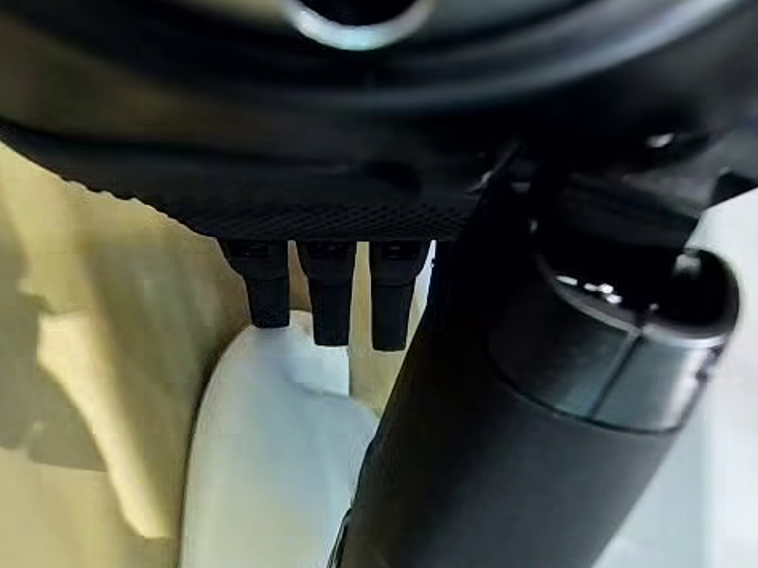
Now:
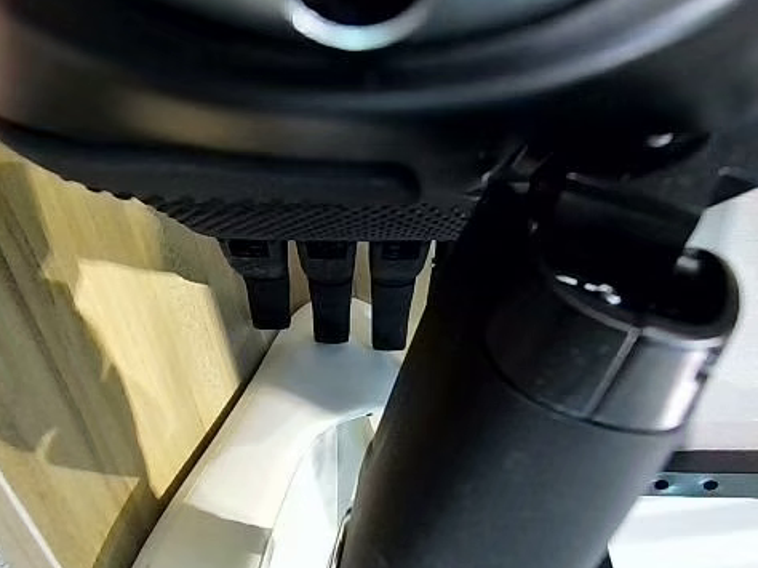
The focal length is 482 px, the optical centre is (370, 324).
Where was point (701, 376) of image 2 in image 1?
on the gripper
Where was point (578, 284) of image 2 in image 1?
on the gripper
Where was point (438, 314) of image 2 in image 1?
on the gripper
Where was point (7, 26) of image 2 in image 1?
on the gripper
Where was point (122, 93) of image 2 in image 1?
on the gripper
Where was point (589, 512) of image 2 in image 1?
on the gripper
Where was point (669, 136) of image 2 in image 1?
on the gripper
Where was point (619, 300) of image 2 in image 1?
on the gripper
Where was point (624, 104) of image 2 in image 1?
on the gripper
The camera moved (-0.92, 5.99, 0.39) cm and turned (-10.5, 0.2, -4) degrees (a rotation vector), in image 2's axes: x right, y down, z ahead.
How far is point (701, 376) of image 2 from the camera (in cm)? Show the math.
In image 1: it moves with the camera, so can't triangulate
Estimated depth: about 5.2 cm
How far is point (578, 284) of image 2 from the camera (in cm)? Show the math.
In image 1: it moves with the camera, so can't triangulate
Estimated depth: about 4.9 cm
